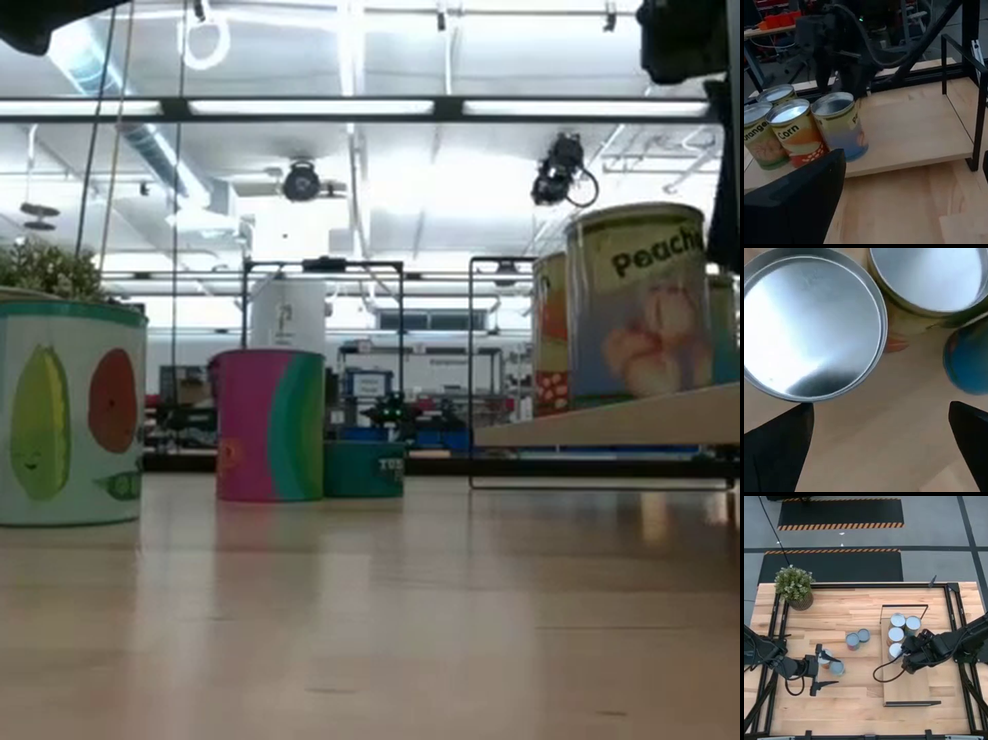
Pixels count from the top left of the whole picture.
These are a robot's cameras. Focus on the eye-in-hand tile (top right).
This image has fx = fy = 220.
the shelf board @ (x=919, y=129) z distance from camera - 41.5 cm.
